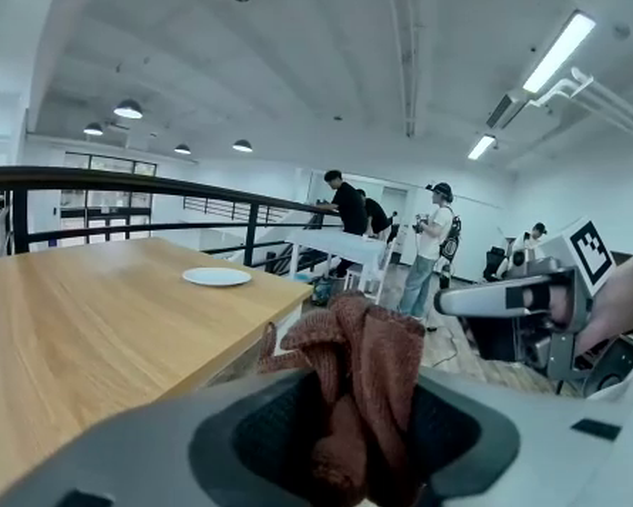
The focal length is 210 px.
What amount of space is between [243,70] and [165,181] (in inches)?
163.50

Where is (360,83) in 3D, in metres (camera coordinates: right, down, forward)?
(0.717, -3.199, 3.366)

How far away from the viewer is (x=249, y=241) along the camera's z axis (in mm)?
1706

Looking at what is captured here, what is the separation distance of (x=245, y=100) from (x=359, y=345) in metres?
6.393

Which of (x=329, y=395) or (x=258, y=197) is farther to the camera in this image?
(x=258, y=197)

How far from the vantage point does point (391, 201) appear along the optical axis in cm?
523.6

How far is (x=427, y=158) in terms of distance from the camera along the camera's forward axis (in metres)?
4.567

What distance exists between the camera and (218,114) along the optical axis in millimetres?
5642

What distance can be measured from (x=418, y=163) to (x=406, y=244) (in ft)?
6.766

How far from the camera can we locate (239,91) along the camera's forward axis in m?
4.273

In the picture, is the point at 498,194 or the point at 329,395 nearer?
the point at 329,395

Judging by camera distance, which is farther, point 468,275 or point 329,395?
point 468,275

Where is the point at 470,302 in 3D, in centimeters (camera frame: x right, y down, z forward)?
(12.8, 4.2, 15.0)

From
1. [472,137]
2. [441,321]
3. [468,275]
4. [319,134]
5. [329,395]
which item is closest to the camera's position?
[329,395]

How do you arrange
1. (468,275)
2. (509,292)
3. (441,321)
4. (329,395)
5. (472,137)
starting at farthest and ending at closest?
(468,275)
(472,137)
(441,321)
(509,292)
(329,395)

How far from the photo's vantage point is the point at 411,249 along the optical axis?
494.9cm

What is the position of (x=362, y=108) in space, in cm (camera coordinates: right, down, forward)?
(93.9, -330.5, 429.3)

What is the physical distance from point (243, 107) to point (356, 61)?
141.90 inches

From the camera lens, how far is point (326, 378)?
0.095m

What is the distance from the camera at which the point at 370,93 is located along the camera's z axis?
359.4cm

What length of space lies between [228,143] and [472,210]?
728.0 cm

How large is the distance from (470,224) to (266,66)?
17.993 ft

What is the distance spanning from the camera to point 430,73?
90.84 inches
